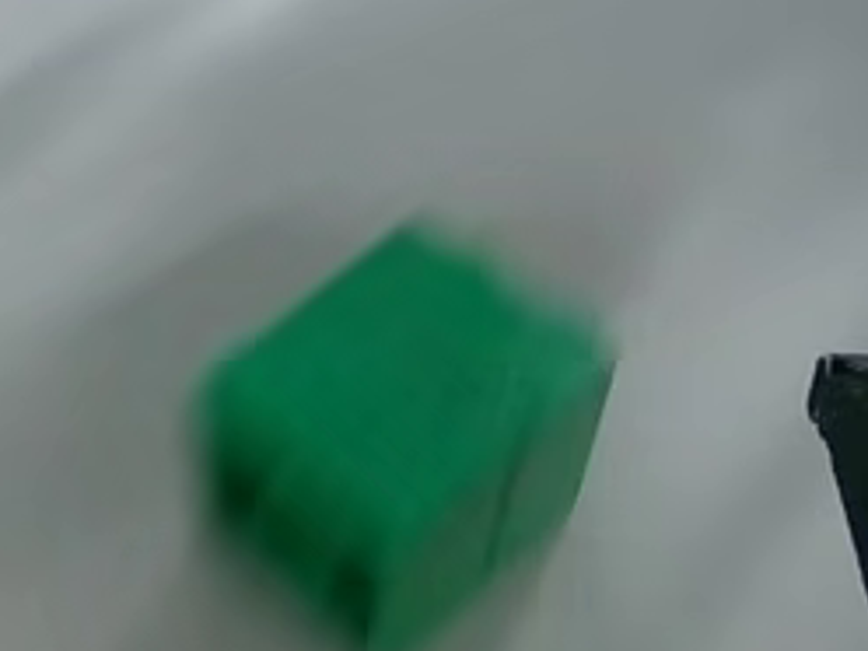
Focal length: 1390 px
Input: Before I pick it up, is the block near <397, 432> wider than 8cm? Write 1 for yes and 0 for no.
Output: 0
